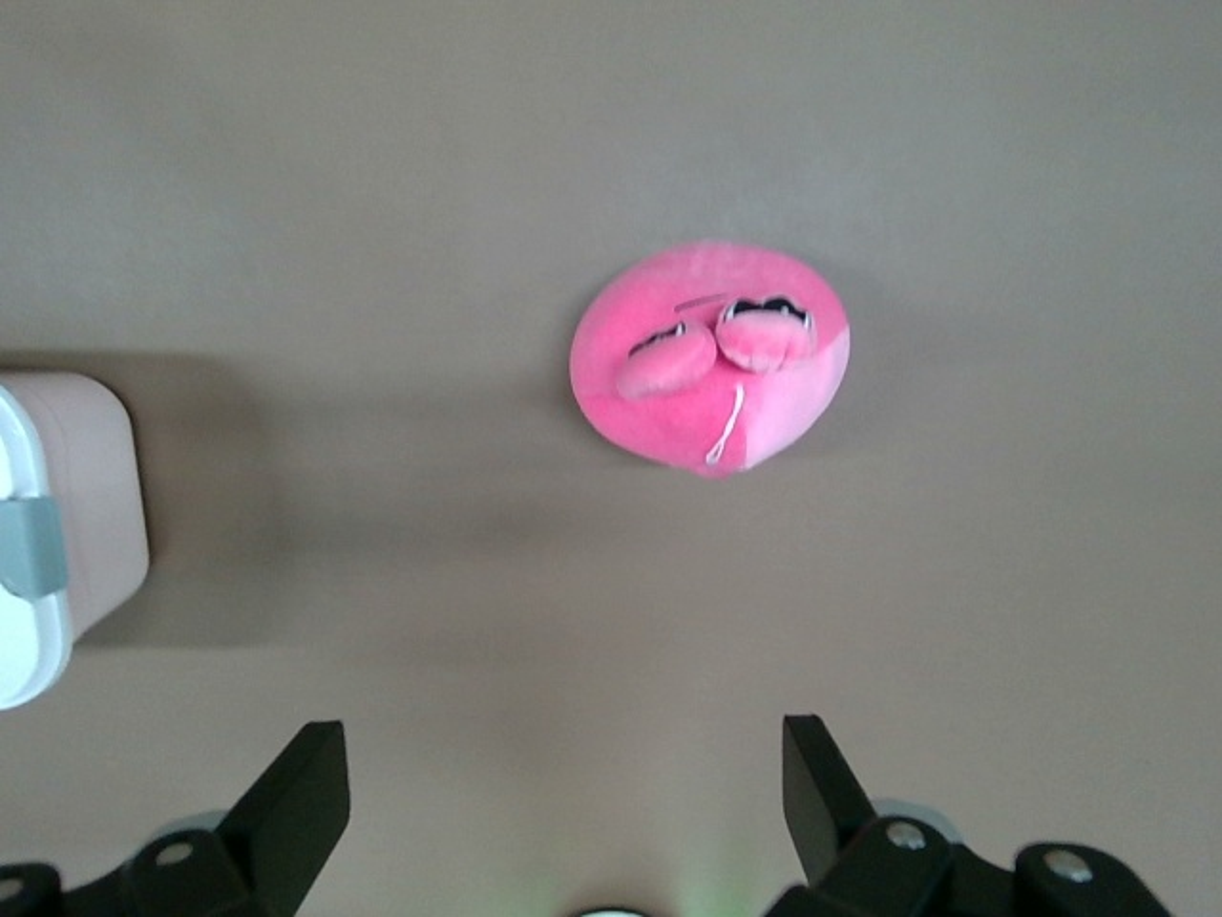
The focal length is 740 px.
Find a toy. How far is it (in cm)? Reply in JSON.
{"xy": [711, 354], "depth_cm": 41.1}
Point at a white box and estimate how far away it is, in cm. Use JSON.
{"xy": [73, 543], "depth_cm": 51.0}
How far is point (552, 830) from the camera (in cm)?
68.6
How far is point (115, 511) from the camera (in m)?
0.565
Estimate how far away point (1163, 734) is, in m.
0.651
